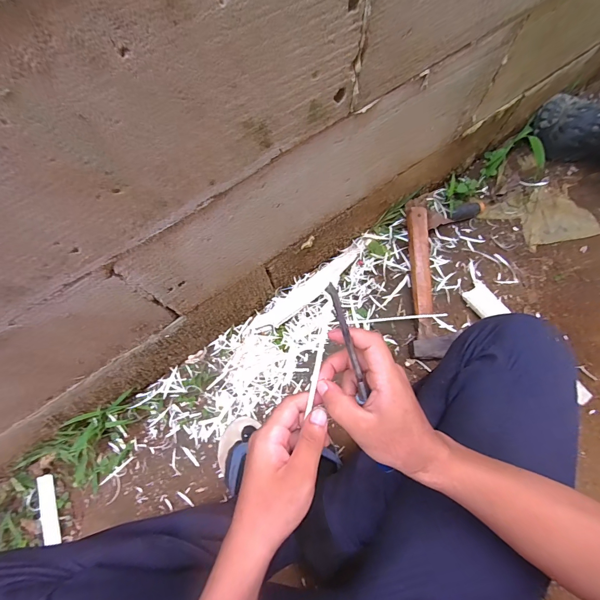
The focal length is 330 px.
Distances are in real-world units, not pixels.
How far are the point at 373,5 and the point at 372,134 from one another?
0.156m

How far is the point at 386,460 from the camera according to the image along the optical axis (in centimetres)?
27.0

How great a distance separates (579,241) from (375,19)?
27.42 inches

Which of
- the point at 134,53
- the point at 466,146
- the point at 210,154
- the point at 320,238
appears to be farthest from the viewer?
the point at 466,146

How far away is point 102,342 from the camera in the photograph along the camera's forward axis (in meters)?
0.435

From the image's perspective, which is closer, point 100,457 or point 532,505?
point 532,505

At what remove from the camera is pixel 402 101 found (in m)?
0.401

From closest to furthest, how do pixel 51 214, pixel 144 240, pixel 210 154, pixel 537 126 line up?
pixel 51 214 < pixel 210 154 < pixel 144 240 < pixel 537 126

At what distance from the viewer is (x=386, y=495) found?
42.4 centimetres

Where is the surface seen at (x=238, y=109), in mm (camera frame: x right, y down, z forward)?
(-50, -156, 267)

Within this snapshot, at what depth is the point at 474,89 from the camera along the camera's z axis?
0.497 metres

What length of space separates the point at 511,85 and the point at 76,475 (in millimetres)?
1066

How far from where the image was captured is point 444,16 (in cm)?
32.6

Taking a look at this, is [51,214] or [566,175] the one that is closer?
[51,214]

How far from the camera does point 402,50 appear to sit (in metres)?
0.330

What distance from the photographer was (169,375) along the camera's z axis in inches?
25.85

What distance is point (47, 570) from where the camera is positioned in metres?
0.279

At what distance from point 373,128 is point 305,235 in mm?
191

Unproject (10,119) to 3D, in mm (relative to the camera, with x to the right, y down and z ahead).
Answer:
(-162, -101, 182)

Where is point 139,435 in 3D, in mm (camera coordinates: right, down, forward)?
(-313, 264, 633)

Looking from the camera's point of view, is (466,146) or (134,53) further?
(466,146)

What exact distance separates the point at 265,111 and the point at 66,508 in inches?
30.75

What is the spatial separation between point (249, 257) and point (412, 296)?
14.49 inches
